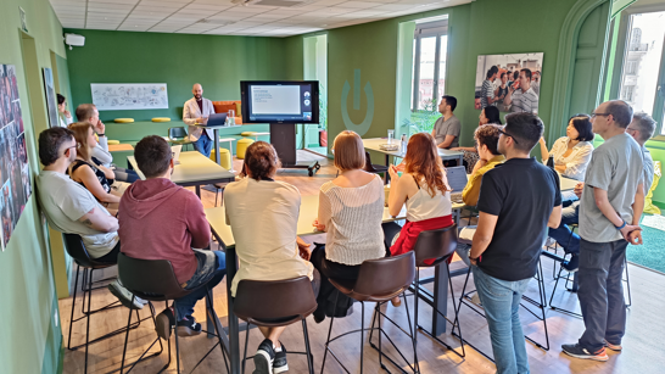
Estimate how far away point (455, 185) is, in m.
3.40
